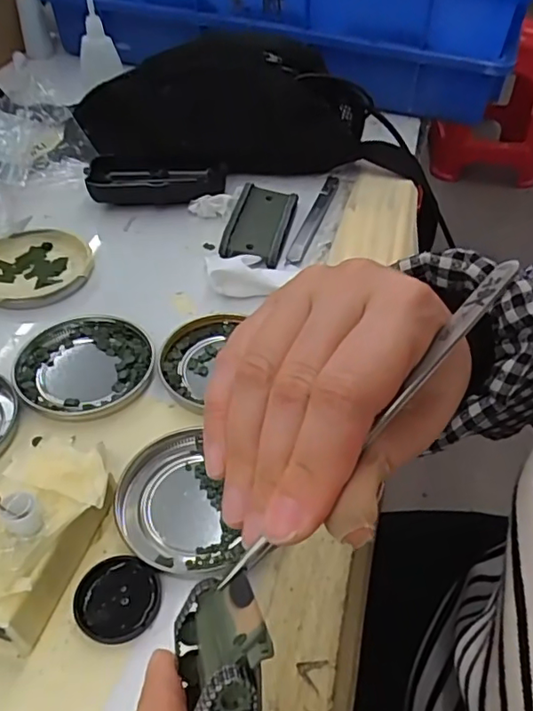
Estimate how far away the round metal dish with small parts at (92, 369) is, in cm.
33.8
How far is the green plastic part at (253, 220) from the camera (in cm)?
44.0
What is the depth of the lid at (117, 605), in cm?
24.6
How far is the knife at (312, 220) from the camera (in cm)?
47.0
